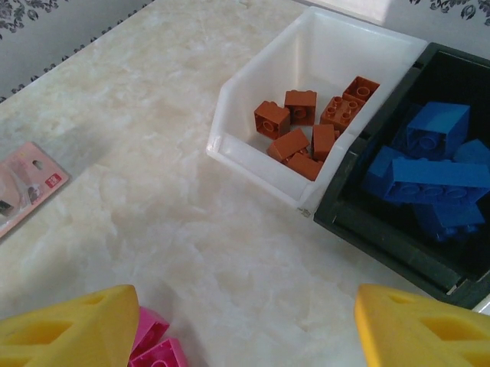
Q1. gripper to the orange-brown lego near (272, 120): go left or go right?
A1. right

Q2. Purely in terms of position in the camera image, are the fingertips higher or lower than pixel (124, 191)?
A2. lower

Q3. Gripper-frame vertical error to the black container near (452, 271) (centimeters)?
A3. 6.4 down

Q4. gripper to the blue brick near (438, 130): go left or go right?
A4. right

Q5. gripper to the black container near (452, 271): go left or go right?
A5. right

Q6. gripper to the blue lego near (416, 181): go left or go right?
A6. right

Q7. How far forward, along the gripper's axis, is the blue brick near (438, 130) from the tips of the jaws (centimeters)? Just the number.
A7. 15.9

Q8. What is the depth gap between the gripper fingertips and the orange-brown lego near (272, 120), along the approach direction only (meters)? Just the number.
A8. 0.226

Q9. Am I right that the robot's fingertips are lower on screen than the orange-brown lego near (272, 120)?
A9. yes

